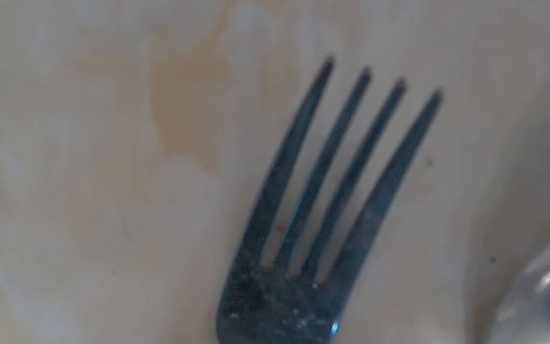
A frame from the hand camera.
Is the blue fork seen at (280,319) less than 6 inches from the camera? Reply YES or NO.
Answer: YES
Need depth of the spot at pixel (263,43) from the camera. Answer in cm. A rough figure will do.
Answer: approx. 7 centimetres
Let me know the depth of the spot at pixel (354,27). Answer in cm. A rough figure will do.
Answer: approx. 7 centimetres
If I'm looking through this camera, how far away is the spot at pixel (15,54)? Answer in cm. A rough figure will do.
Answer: approx. 7 centimetres
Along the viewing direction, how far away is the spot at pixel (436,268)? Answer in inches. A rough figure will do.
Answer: approx. 3 inches
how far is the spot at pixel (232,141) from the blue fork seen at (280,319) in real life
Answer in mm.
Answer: approx. 34 millimetres
